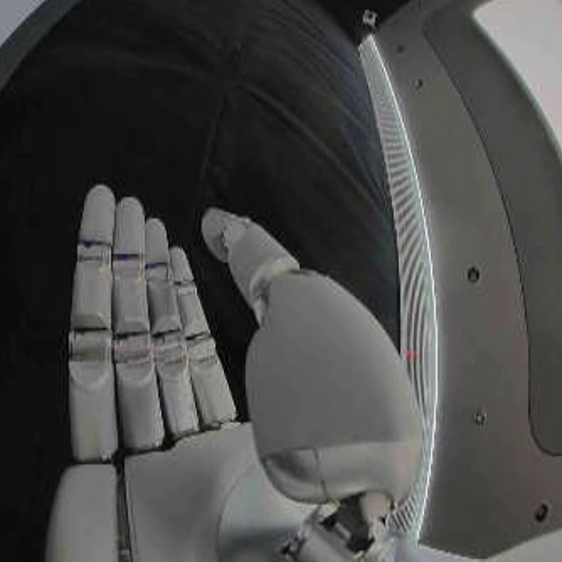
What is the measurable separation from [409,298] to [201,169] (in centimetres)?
115.5

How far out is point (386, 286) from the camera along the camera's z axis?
110.6cm

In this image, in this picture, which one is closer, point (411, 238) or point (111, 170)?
point (111, 170)

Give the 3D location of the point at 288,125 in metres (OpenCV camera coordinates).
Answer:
(0.046, -0.508, 0.859)

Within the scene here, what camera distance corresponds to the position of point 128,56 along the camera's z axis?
1.580ft

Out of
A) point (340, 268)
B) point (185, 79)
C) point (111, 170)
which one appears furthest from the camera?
point (340, 268)

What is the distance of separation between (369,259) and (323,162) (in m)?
0.41

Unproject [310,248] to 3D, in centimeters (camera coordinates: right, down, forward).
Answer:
(10.5, -9.3, 80.9)

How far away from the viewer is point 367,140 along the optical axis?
4.265 ft

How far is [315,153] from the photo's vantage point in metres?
0.93

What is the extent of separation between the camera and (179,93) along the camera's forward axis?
57.7 centimetres

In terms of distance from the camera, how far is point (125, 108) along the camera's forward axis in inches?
18.26

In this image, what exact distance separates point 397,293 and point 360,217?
1.331 feet

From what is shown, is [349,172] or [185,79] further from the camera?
[349,172]

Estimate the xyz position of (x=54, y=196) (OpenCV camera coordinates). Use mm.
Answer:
(-495, -167, 330)

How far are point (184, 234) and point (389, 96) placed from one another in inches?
73.99

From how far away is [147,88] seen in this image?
51.2 centimetres

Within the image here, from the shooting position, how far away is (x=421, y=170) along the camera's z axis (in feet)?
4.36

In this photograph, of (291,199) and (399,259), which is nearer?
(291,199)

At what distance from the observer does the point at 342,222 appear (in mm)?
954

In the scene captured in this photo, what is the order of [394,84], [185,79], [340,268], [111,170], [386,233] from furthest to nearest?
[394,84]
[386,233]
[340,268]
[185,79]
[111,170]

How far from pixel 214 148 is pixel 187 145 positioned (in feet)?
0.28

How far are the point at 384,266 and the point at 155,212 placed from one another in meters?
1.05
